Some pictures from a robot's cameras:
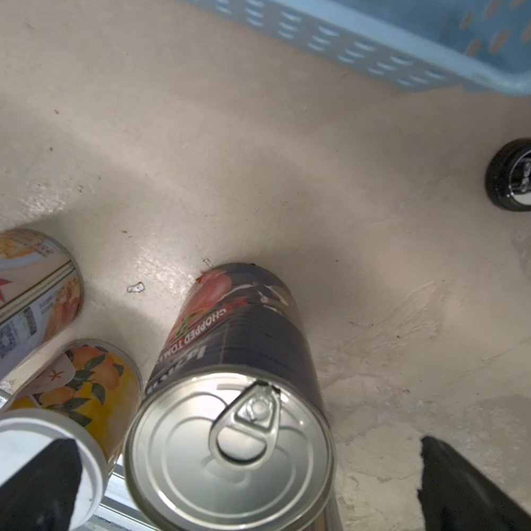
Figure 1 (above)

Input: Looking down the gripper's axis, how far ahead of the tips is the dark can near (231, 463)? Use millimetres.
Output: In the gripper's forward direction, the gap from the tips to the dark can near (231, 463) measures 20 millimetres.
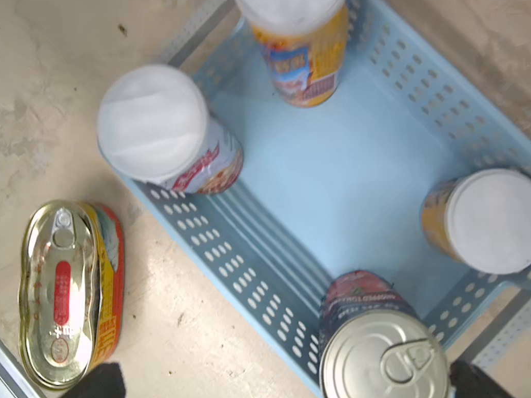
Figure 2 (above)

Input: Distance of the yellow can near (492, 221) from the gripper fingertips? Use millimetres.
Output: Measured from the fingertips, the yellow can near (492, 221) is 200 millimetres away.
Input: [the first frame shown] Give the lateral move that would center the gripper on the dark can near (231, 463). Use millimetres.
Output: To be in line with the dark can near (231, 463), the fingertips should slide 7 millimetres left.
